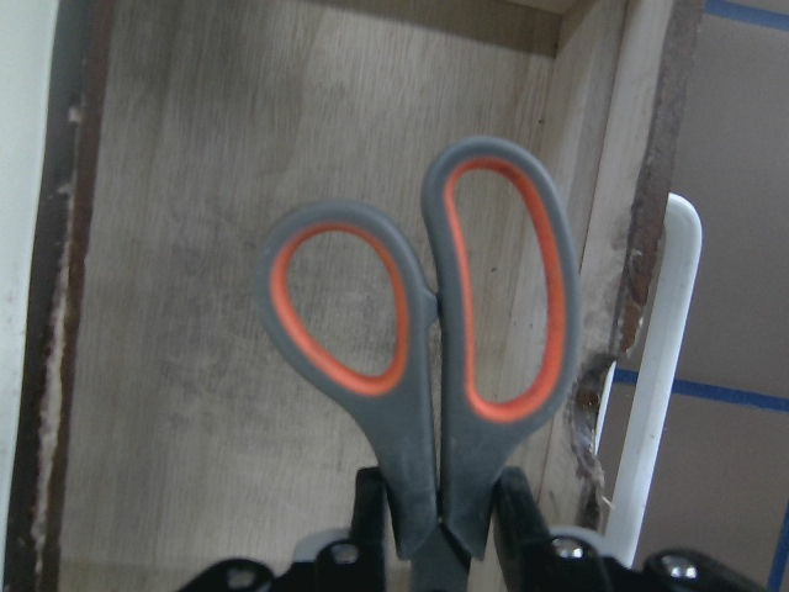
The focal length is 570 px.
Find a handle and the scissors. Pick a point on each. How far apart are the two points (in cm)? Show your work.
Handle: pixel (483, 431), depth ≈ 14.3 cm
Scissors: pixel (439, 521), depth ≈ 14.7 cm
Gap in the image plane ≈ 2.6 cm
Depth gap = 14.7 - 14.3 = 0.4 cm
Straight-line distance = √(gap in the image plane² + depth gap²) = √(2.6² + 0.4²) = 2.6 cm
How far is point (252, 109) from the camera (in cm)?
22.4
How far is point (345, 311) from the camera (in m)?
0.238
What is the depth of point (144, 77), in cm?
21.8
